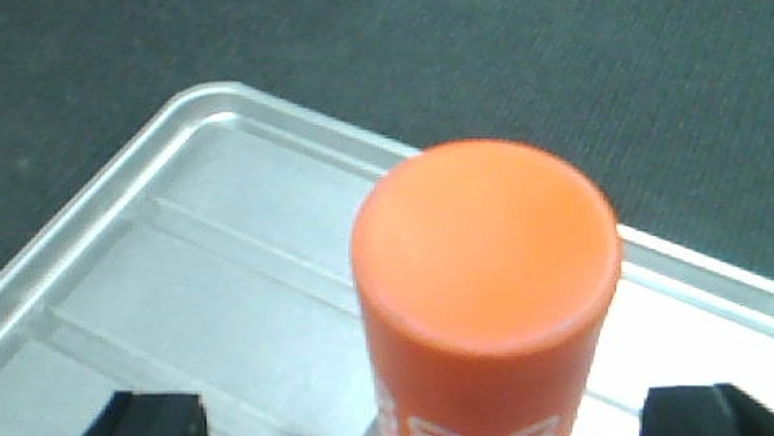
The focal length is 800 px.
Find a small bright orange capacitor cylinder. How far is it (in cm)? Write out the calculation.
Position in the image: (485, 248)
Edges: (358, 288), (591, 360)
Size in the image = √((591 − 358)² + (360 − 288)²) = 244 px
Actual size ≈ 4.4 cm
Depth = focal length × actual size / size in the image = 800 × 4.4 / 244 = 14.4 cm
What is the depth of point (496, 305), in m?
0.132
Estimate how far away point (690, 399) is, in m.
0.103
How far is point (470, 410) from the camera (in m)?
0.142
